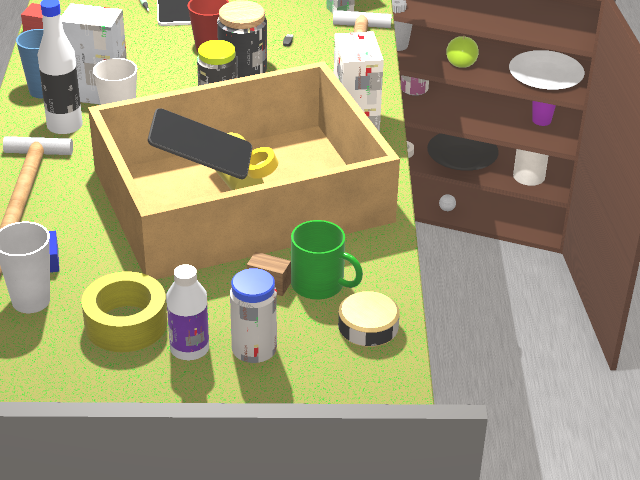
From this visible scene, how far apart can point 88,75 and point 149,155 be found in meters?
0.216

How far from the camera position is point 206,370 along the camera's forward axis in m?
1.806

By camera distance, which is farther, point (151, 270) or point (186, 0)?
point (186, 0)

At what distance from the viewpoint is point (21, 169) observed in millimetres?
2126

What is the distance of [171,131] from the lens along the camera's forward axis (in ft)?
6.566

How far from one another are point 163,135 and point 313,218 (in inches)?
10.08

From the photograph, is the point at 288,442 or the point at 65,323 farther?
the point at 65,323

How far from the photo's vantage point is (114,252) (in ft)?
6.558

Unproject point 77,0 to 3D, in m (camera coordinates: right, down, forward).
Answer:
(-0.474, -0.468, 2.604)

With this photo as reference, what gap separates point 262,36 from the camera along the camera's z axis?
234.2 centimetres

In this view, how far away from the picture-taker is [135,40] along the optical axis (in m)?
2.488

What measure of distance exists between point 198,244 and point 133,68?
438 millimetres

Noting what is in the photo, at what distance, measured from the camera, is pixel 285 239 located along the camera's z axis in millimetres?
2003

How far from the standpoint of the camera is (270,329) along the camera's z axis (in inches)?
70.32

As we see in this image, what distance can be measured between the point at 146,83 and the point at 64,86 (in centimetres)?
21.7

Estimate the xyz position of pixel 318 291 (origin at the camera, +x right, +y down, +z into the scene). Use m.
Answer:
(-0.002, 0.074, 1.914)

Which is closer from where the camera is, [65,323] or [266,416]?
[266,416]
